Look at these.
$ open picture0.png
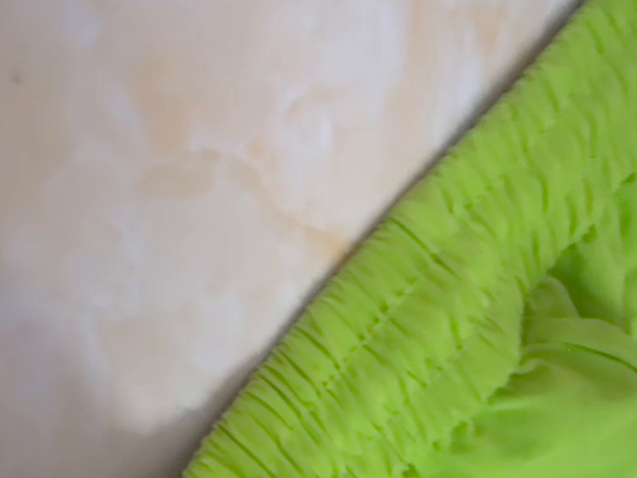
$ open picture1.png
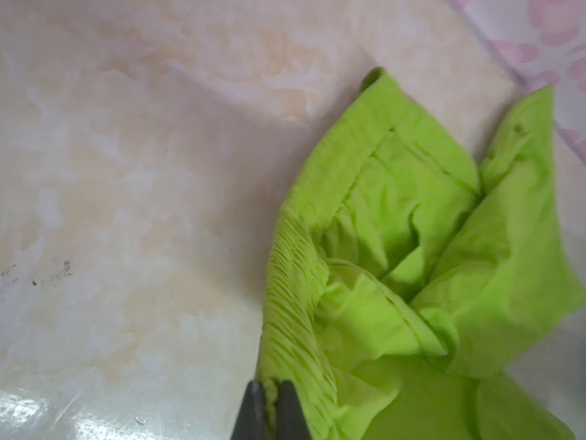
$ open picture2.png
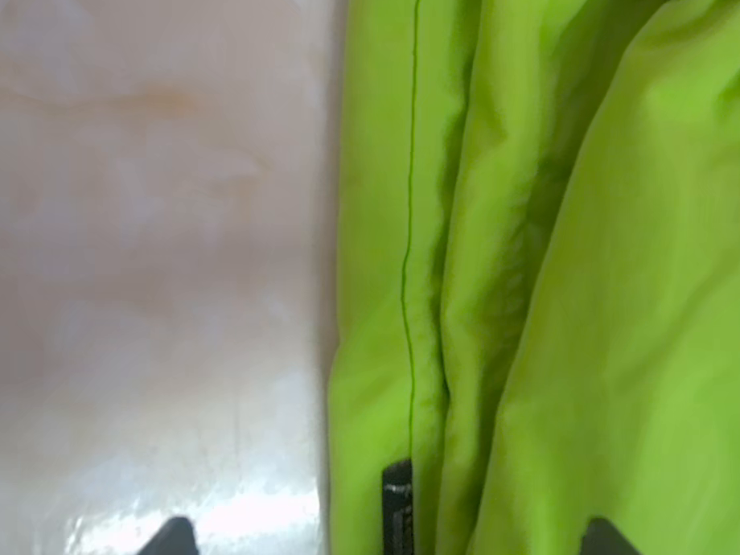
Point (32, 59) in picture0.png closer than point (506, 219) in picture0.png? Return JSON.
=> {"answer": true}
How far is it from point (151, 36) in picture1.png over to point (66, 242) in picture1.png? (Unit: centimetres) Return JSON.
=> {"answer_cm": 16.0}
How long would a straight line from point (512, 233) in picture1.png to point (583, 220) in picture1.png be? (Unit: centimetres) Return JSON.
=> {"answer_cm": 26.9}
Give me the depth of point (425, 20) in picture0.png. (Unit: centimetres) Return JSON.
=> {"answer_cm": 14.5}
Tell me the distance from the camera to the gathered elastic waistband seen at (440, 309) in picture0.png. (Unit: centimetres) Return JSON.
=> {"answer_cm": 14.9}
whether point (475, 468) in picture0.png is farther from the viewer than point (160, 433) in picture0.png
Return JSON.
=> {"answer": true}
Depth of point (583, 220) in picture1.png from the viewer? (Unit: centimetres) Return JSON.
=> {"answer_cm": 51.0}
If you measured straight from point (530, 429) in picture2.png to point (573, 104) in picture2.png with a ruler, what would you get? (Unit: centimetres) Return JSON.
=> {"answer_cm": 8.4}
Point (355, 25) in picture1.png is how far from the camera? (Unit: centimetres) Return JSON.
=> {"answer_cm": 32.7}
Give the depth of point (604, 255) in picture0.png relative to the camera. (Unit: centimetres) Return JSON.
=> {"answer_cm": 21.1}
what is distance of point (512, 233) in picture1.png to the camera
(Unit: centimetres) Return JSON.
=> {"answer_cm": 34.4}
